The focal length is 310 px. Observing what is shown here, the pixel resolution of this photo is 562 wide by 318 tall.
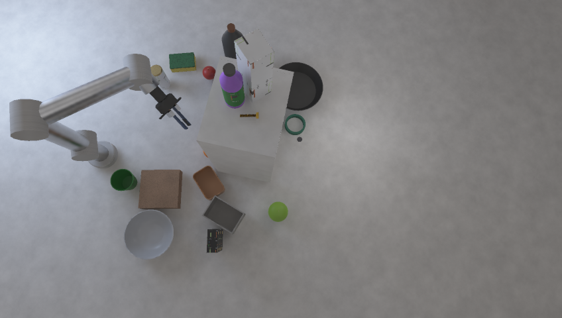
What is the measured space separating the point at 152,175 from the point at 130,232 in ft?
0.793

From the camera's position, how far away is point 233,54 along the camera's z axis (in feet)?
4.215

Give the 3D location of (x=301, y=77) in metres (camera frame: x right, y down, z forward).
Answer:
(0.096, -0.387, 1.488)

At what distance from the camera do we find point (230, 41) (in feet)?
4.007

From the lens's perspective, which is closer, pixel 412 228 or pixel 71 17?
pixel 412 228

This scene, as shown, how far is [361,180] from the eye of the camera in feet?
4.591

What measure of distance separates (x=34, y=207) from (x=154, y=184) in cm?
49.7

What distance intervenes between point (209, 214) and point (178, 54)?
738 mm

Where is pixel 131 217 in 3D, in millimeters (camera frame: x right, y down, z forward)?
(-617, 242, 1301)

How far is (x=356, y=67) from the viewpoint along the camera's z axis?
152.3 centimetres

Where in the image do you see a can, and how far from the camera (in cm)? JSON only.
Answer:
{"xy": [160, 77], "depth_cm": 132.7}

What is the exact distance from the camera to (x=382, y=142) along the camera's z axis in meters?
1.446

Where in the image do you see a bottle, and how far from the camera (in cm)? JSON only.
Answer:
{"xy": [232, 86], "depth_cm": 79.9}

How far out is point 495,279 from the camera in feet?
4.398

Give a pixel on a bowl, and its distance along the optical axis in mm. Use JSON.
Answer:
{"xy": [148, 234], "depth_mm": 1286}

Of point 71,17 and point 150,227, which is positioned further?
point 71,17

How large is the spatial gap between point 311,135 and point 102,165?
89.7 centimetres

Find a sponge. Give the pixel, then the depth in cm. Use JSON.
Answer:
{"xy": [182, 62], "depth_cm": 142.7}

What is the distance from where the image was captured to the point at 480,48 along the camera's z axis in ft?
5.225

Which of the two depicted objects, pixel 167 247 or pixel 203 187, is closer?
pixel 167 247

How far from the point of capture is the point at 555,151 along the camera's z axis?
4.897 feet
